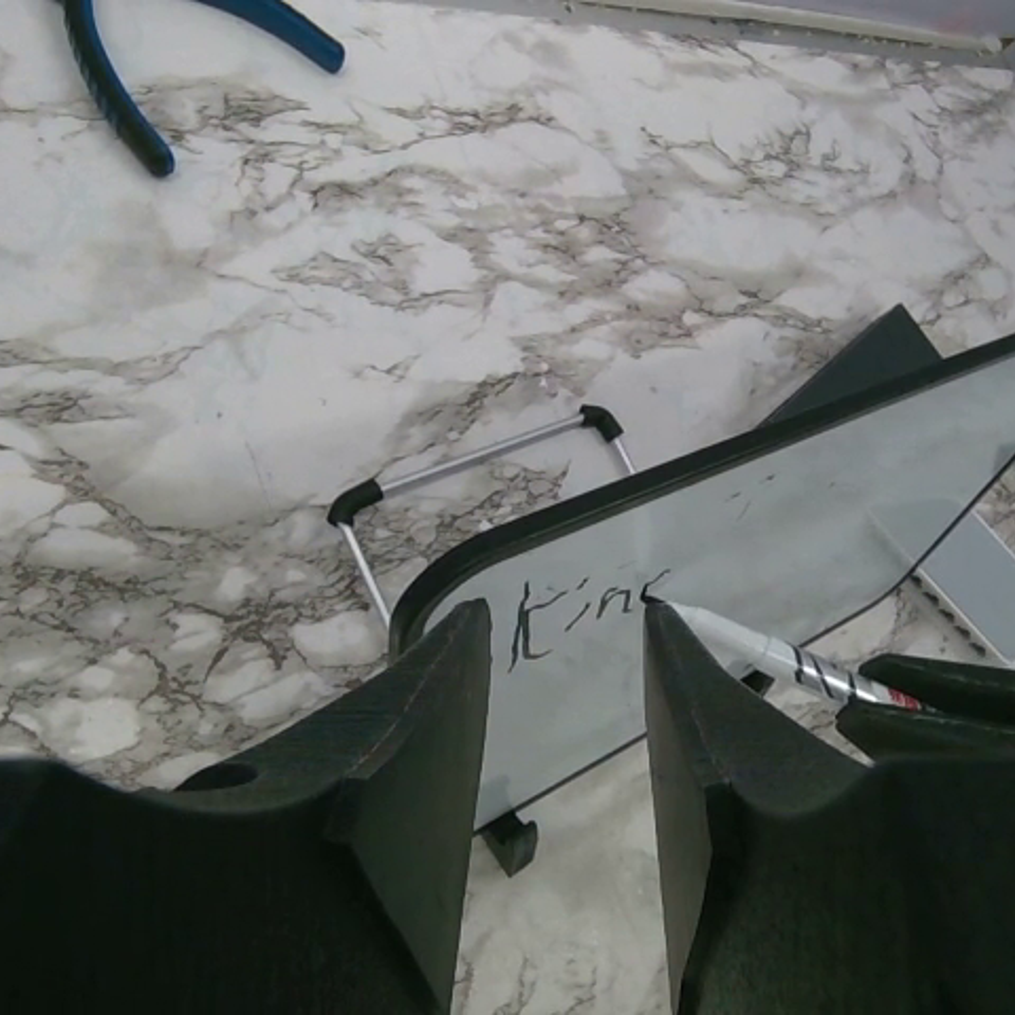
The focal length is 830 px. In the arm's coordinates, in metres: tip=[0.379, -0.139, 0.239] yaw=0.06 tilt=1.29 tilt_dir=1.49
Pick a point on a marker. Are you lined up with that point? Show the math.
Marker: pixel (781, 660)
Going straight down, the gripper lands at: (351, 750)
Gap right in the image ≈ 0.078 m
Gap up in the image ≈ 0.008 m
Image right, in the arm's axes = (cos(yaw), sin(yaw)) = (cos(0.06), sin(0.06)) = (0.998, 0.060)
Image up, in the arm's axes = (-sin(yaw), cos(yaw)) = (-0.060, 0.998)
Move = gap right * image right + gap up * image up = 0.078 * (0.998, 0.060) + 0.008 * (-0.060, 0.998) = (0.077, 0.013) m
Target = tip + move = (0.379, -0.139) + (0.077, 0.013) = (0.456, -0.126) m
Distance to move = sqrt(0.077^2 + 0.013^2) = 0.078 m
Lined up (within 0.02 m)? 0.078 >= 0.02, so no
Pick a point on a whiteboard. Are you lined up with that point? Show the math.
Whiteboard: pixel (758, 529)
Going straight down, the gripper lands at: (351, 750)
Gap right in the image ≈ 0.080 m
Gap up in the image ≈ 0.048 m
Image right, in the arm's axes = (cos(yaw), sin(yaw)) = (cos(0.06), sin(0.06)) = (0.998, 0.060)
Image up, in the arm's axes = (-sin(yaw), cos(yaw)) = (-0.060, 0.998)
Move = gap right * image right + gap up * image up = 0.080 * (0.998, 0.060) + 0.048 * (-0.060, 0.998) = (0.077, 0.053) m
Target = tip + move = (0.379, -0.139) + (0.077, 0.053) = (0.456, -0.086) m
Distance to move = sqrt(0.077^2 + 0.053^2) = 0.093 m
Lined up (within 0.02 m)? 0.093 >= 0.02, so no
